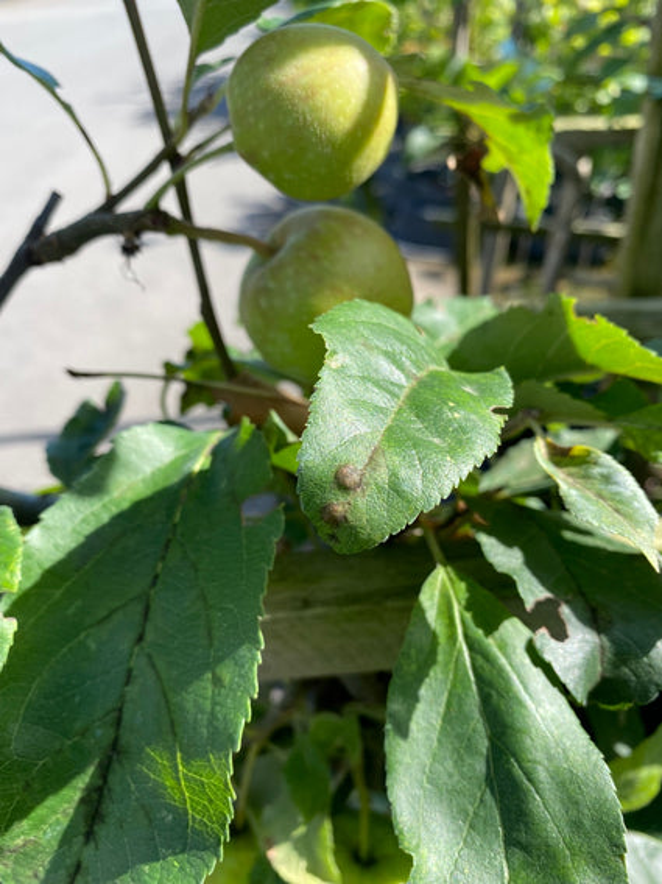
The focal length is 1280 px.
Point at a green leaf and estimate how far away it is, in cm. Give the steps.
Pixel: (390, 427)
Endpoints: (352, 549), (418, 331)
Apparent size = sqrt((418 - 352)**2 + (549 - 331)**2) = 228 px
True size ~ 5.4 cm
Distance = focal length * true size / apparent size = 1280 * 5.4 / 228 = 30.3 cm
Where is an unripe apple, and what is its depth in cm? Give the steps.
Pixel: (312, 109)
Endpoints: (276, 30), (349, 190)
Apparent size = sqrt((349 - 276)**2 + (190 - 30)**2) = 176 px
True size ~ 4.9 cm
Distance = focal length * true size / apparent size = 1280 * 4.9 / 176 = 35.6 cm
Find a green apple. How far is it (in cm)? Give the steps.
Pixel: (316, 282)
Endpoints: (253, 342), (379, 226)
Apparent size = sqrt((379 - 253)**2 + (342 - 226)**2) = 171 px
True size ~ 5.0 cm
Distance = focal length * true size / apparent size = 1280 * 5.0 / 171 = 37.4 cm
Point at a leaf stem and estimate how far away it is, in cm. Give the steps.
Pixel: (181, 381)
Endpoints: (67, 368), (276, 393)
Apparent size = sqrt((276 - 67)**2 + (393 - 368)**2) = 210 px
True size ~ 6.5 cm
Distance = focal length * true size / apparent size = 1280 * 6.5 / 210 = 39.6 cm
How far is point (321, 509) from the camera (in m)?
0.291
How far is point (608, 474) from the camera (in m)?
0.347
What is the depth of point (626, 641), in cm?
34.3
